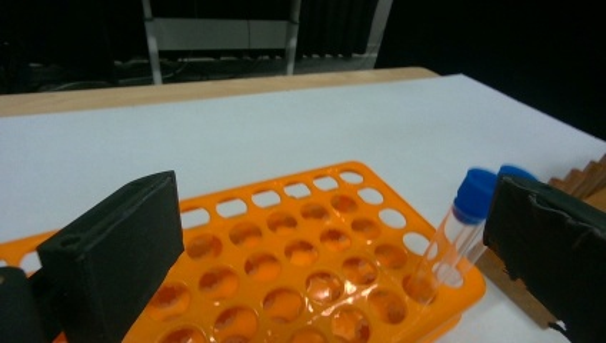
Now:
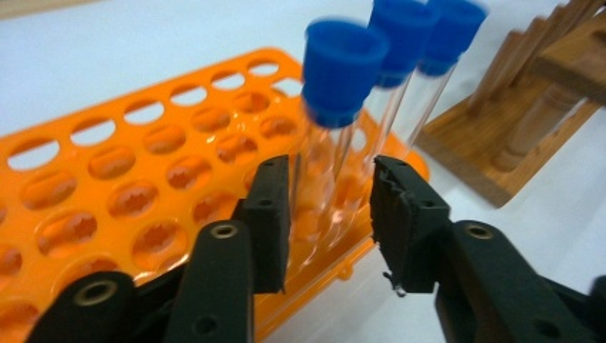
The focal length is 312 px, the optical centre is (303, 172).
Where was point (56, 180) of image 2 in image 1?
[207, 240]
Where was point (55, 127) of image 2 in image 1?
[207, 200]
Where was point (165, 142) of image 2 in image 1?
[280, 223]
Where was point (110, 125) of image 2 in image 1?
[240, 203]
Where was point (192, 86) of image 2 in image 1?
[299, 183]
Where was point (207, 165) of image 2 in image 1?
[313, 247]
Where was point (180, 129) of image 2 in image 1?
[292, 216]
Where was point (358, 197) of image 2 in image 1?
[428, 297]
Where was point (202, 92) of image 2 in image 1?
[306, 189]
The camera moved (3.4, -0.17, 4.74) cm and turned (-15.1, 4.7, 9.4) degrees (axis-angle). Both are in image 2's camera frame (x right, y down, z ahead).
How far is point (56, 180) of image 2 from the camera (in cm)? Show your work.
Same point in image 1: (207, 240)
Lens distortion: small
Corrected for the turn = (207, 240) rotated by (15.1, -4.7, -9.4) degrees = (187, 175)
Shift in x = 187 - 56 = 131 px
Pixels from centre = 187 - 303 = -116 px
Depth = (focal length · move right - pixels from centre · move ahead) / shift = (312 · 3.4 - (-116) · 4.74) / 131 = (1060.8 - (-549.84)) / 131 = 1610.64 / 131 = 12.3 cm
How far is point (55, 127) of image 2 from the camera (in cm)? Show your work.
Same point in image 1: (207, 200)
Lens distortion: small
Corrected for the turn = (207, 200) rotated by (15.1, -4.7, -9.4) degrees = (177, 135)
Shift in x = 177 - 55 = 122 px
Pixels from centre = 177 - 303 = -126 px
Depth = (focal length · move right - pixels from centre · move ahead) / shift = (312 · 3.4 - (-126) · 4.74) / 122 = (1060.8 - (-597.24)) / 122 = 1658.04 / 122 = 13.6 cm
